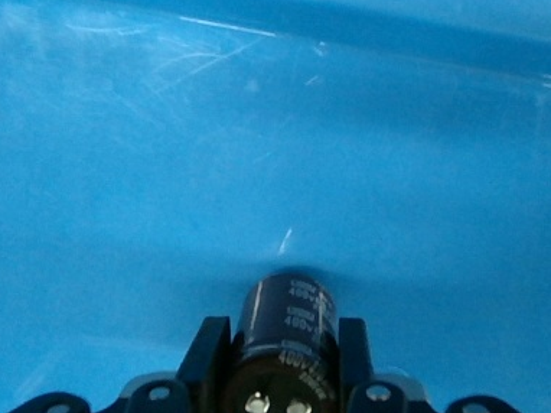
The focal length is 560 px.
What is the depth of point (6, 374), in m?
0.200
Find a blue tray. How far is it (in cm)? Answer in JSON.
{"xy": [121, 111], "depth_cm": 17.6}
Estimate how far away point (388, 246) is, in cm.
18.2
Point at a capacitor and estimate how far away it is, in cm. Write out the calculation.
Pixel: (279, 399)
Edges: (232, 363), (336, 363)
Size in pixels = 336 - 232 = 104 px
Actual size: about 2.6 cm
Depth = focal length * actual size / size in pixels = 560 * 2.6 / 104 = 14.0 cm
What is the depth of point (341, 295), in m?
0.186
